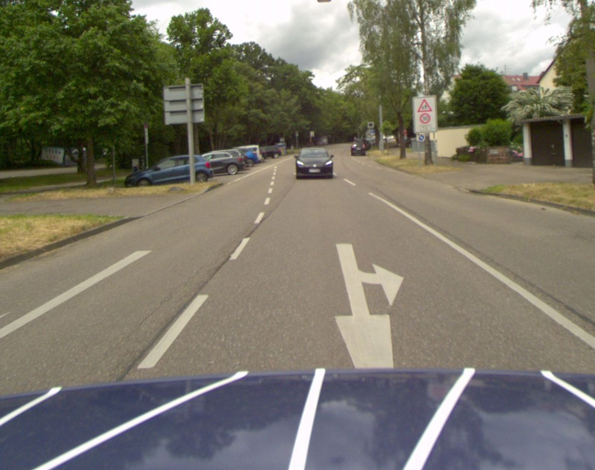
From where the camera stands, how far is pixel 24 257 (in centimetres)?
732

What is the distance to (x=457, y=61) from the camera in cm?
2291

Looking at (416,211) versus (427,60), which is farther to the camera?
(427,60)

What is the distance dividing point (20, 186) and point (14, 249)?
18.9 metres

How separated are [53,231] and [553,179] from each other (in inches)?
617

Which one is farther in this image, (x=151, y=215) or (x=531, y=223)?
(x=151, y=215)

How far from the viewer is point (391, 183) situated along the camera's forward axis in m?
18.2

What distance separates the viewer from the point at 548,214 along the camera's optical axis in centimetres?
954

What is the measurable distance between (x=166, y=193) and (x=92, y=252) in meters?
8.78

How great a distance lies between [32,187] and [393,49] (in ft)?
69.3

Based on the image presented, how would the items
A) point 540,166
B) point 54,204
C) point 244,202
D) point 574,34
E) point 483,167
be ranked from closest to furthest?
point 574,34
point 244,202
point 54,204
point 540,166
point 483,167

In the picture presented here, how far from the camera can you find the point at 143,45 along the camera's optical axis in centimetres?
2009

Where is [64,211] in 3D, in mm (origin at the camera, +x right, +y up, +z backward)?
(-6808, 769, -13443)

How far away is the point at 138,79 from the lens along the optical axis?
1802 cm

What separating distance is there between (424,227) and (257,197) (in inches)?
297

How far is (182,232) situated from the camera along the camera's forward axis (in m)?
9.56

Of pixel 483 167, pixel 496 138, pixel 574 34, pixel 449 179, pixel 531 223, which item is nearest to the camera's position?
pixel 531 223

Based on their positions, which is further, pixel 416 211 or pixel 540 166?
pixel 540 166

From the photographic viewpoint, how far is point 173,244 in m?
8.35

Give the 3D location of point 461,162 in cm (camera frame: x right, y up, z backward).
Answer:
(1069, 467, -2773)

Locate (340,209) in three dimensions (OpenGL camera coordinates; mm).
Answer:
(1127, 676, -11293)

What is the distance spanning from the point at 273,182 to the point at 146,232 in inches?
431

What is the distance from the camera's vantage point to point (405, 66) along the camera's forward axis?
2343cm
